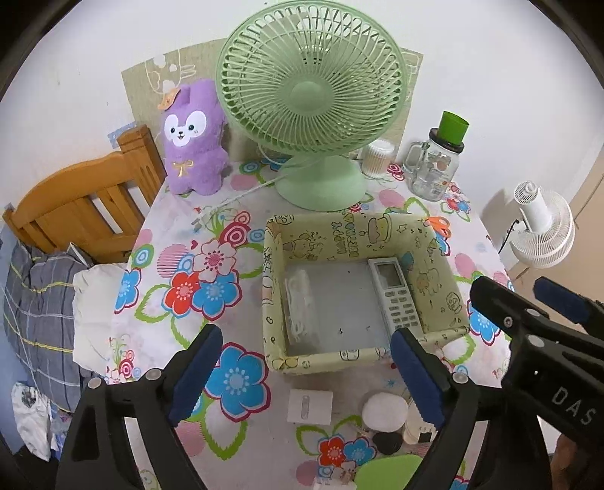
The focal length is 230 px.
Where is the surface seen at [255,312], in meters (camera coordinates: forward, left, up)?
(0.290, 0.064, -0.063)

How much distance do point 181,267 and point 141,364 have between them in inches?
6.31

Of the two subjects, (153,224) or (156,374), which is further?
(153,224)

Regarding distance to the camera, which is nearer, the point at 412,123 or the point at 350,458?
the point at 350,458

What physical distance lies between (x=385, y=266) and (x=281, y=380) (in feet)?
0.644

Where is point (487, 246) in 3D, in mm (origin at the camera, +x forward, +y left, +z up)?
(364, -373, 35)

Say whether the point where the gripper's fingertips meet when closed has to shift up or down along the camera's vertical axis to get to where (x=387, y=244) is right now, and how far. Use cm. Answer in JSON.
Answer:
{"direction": "up", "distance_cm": 5.9}

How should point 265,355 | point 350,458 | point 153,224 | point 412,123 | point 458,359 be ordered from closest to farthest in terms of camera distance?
point 265,355 → point 350,458 → point 458,359 → point 153,224 → point 412,123

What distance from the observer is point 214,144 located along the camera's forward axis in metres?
0.354

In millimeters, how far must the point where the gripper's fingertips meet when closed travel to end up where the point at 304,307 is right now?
111

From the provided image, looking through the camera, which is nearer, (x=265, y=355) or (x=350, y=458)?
(x=265, y=355)

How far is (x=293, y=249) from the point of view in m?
0.285

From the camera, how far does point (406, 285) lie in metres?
0.285

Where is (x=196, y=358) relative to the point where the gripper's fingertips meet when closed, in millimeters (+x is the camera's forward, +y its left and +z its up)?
(-47, 45, -5)

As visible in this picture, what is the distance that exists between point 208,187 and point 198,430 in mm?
400

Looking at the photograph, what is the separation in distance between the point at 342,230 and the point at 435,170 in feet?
0.857

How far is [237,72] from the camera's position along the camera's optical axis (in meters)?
0.172

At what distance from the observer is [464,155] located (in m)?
0.473

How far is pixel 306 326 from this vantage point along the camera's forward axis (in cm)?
23.1

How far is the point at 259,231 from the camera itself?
362 millimetres

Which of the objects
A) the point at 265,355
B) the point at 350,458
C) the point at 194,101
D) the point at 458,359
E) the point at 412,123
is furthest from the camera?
the point at 412,123

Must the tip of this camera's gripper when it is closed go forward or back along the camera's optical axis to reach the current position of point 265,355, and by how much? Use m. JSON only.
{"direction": "forward", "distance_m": 0.039}

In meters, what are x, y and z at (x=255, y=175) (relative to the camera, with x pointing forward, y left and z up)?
(0.443, 0.101, 0.180)

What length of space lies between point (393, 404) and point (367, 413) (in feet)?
0.103

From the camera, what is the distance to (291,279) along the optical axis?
0.836 ft

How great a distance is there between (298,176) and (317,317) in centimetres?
26.1

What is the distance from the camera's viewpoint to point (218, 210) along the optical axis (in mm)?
388
